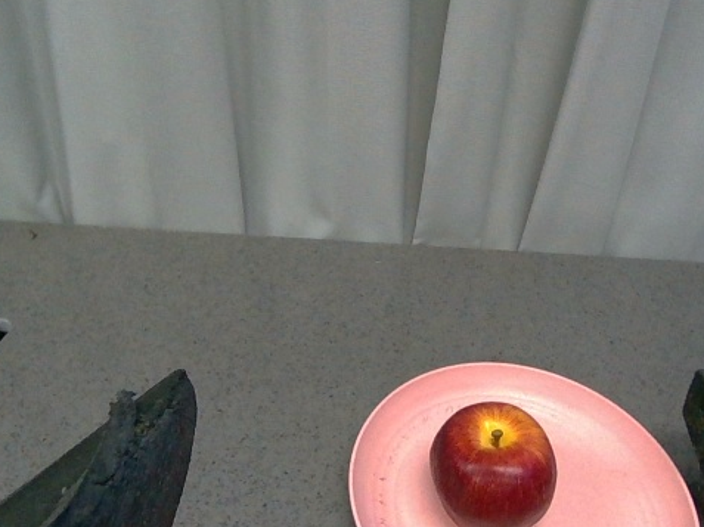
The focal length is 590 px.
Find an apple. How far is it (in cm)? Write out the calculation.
Position in the image: (493, 471)
Endpoints: (439, 494), (549, 443)
Size in pixels = sqrt((549 - 439)**2 + (494 - 443)**2) = 121 px
True size ~ 7.3 cm
Depth = focal length * true size / size in pixels = 590 * 7.3 / 121 = 35.6 cm
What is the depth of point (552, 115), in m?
0.62
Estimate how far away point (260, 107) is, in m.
0.63
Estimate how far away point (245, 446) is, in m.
0.44
